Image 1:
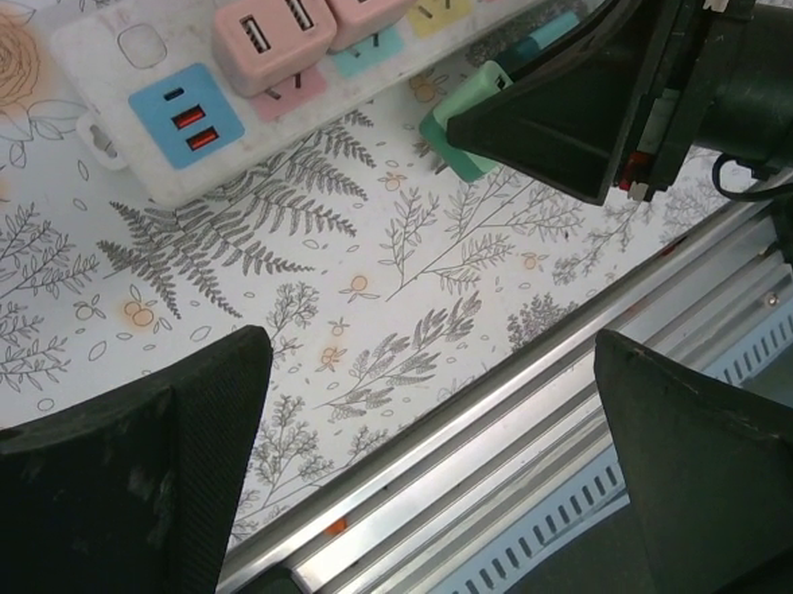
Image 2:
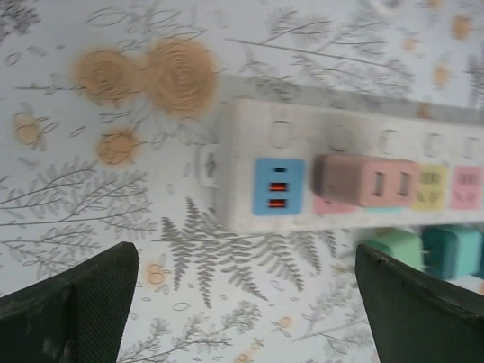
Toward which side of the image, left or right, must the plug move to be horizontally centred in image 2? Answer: left
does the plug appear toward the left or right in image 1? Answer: left
